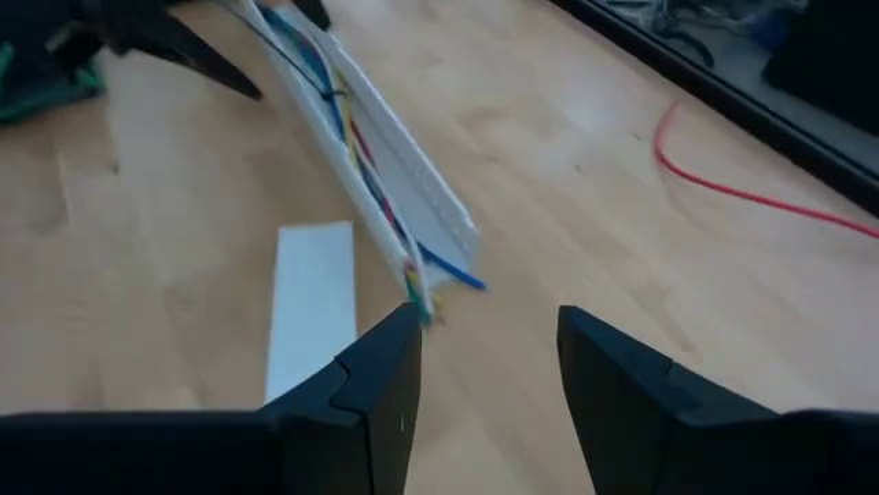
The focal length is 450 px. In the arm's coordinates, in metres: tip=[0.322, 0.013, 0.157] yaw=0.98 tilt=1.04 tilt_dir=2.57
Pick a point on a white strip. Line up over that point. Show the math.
White strip: at (316, 310)
Where the gripper would land: (475, 474)
Error right in the image: about -0.096 m
Error up in the image: about 0.095 m
Image right, in the arm's axes = (cos(yaw), sin(yaw)) = (cos(0.98), sin(0.98)) = (0.557, 0.830)
Image up, in the arm's axes = (-sin(yaw), cos(yaw)) = (-0.830, 0.557)
Move = error right * image right + error up * image up = -0.096 * (0.557, 0.830) + 0.095 * (-0.830, 0.557) = (-0.132, -0.027) m
New position = tip + move = (0.322, 0.013) + (-0.132, -0.027) = (0.190, -0.014) m
Distance to move = sqrt((-0.132)^2 + (-0.027)^2) = 0.135 m
Lined up before moving (within 0.02 m)? 0.135 >= 0.02, so no
